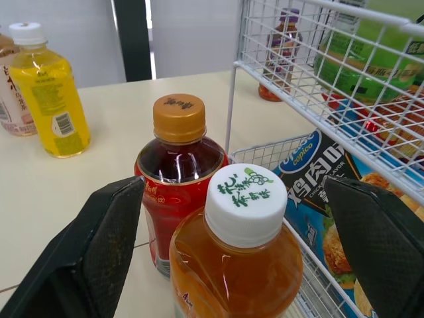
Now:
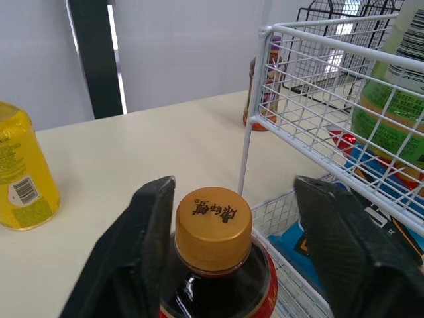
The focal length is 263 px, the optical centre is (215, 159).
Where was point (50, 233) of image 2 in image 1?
[81, 163]
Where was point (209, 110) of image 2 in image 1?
[229, 81]
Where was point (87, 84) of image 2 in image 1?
[122, 53]
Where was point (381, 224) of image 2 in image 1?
[336, 158]
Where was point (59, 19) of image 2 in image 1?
out of view
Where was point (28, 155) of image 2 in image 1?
[68, 95]
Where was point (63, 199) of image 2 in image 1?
[93, 140]
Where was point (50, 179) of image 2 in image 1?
[84, 120]
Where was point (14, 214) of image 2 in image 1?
[55, 142]
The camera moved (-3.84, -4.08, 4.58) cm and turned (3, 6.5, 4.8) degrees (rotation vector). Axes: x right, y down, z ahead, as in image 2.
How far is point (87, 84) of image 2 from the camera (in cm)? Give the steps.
In image 1: (122, 53)
Lens distortion: small
With the camera's turn undone = (122, 53) rotated by (-3, -6.5, -4.8) degrees = (81, 73)
Parallax in y = 73 - 84 = -11 px
Pixels from centre = 73 - 159 = -86 px
Depth = (focal length × move down - pixels from centre × move ahead) / parallax = (263 × (-4.08) - (-86) × 4.58) / (-11) = (-1073.04 - (-393.88)) / (-11) = -679.16 / (-11) = 61.7 cm
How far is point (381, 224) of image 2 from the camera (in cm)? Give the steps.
In image 1: (336, 158)
Lens distortion: small
With the camera's turn undone = (336, 158) rotated by (-3, -6.5, -4.8) degrees = (302, 163)
Parallax in x = 302 - 381 = -79 px
Pixels from centre = 302 - 215 = 87 px
Depth = (focal length × move right - pixels from centre × move ahead) / parallax = (263 × (-3.84) - 87 × 4.58) / (-79) = (-1009.92 - 398.46) / (-79) = -1408.38 / (-79) = 17.8 cm
